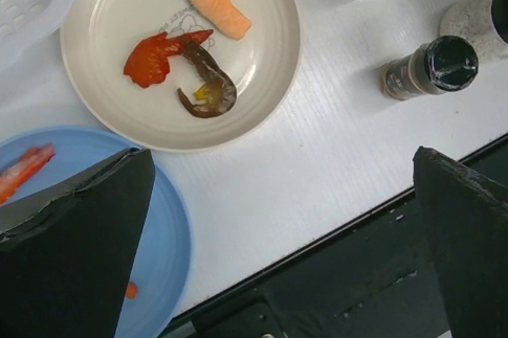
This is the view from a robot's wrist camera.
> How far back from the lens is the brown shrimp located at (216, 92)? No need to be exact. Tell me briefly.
I'd estimate 16 inches.
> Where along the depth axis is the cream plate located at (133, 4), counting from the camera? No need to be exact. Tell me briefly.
About 15 inches.
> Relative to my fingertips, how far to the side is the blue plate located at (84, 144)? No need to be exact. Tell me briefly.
For the blue plate located at (84, 144): 7 inches to the left.
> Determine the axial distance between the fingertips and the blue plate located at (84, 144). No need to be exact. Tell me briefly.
Still 5 inches.
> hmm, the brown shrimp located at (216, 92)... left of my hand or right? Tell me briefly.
Left.
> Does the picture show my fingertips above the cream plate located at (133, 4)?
No.
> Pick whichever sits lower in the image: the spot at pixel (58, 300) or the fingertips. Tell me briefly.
In the image, the spot at pixel (58, 300) appears lower than the fingertips.
